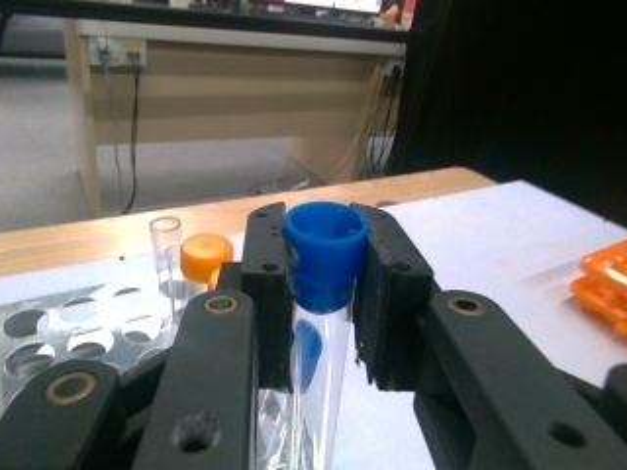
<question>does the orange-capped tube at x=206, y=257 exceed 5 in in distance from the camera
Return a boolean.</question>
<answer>True</answer>
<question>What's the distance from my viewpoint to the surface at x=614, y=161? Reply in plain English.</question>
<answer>That's 44.2 in.</answer>
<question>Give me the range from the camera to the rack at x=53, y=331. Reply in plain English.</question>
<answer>Somewhere near 7.0 in.</answer>
